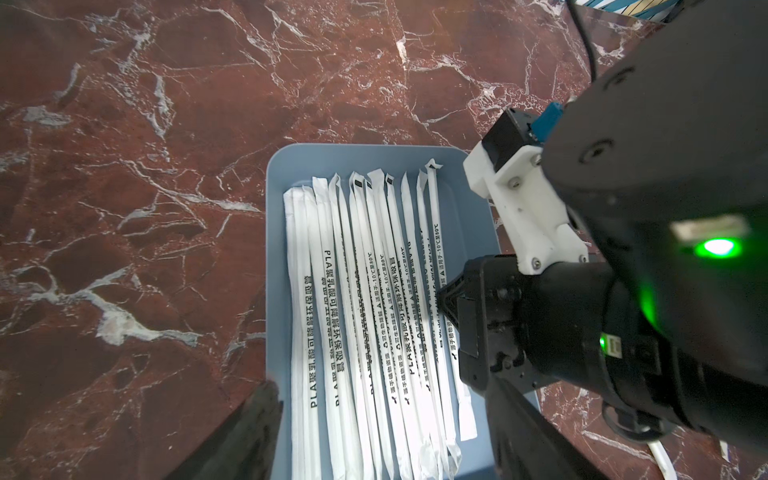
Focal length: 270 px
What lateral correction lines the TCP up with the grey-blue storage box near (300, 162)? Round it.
Left 3 in
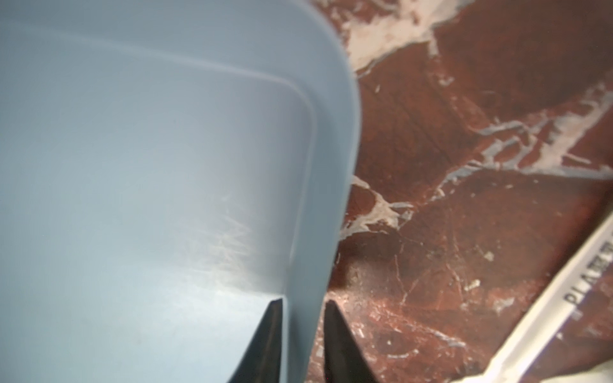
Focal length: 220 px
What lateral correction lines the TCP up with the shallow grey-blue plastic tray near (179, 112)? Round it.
Left 2 in
